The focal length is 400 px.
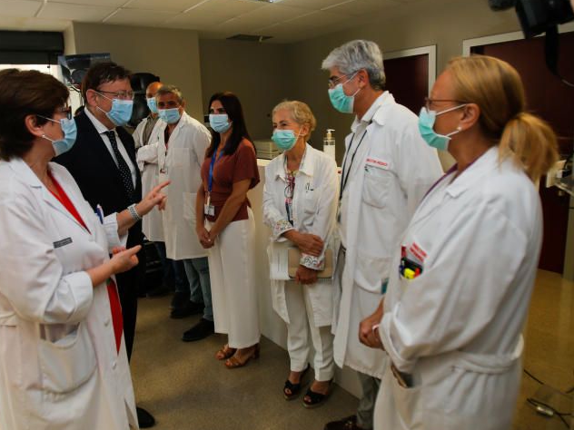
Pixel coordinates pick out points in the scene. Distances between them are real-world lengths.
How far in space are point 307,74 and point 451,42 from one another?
2.48 meters

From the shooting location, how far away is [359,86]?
5.53ft

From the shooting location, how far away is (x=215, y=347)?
106 inches

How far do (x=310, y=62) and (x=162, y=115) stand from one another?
13.6 feet

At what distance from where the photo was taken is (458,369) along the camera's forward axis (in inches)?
40.9

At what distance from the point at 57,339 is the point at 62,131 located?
0.64 m

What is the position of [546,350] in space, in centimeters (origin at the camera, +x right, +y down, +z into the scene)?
(160, 84, 273)

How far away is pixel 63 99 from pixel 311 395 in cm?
185

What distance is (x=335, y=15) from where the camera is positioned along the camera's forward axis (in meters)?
4.90

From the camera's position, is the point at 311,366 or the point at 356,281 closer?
the point at 356,281

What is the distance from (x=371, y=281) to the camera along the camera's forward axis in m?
1.66

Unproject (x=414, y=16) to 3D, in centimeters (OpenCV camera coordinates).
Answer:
(148, -234, 469)

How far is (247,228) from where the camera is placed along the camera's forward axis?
2.36 meters

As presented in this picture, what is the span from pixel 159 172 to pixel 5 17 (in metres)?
2.79

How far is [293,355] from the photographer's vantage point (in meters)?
2.23

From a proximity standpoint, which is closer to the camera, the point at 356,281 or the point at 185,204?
the point at 356,281

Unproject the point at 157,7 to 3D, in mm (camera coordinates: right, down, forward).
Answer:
(-1384, -2215, 3949)

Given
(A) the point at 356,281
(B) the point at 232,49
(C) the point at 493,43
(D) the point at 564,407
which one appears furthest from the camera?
(B) the point at 232,49

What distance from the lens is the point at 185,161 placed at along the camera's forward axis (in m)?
2.72

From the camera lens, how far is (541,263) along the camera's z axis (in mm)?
4350

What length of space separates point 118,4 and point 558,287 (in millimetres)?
4926

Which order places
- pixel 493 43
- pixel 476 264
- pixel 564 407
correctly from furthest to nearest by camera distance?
1. pixel 493 43
2. pixel 564 407
3. pixel 476 264

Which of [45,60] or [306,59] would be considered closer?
[45,60]
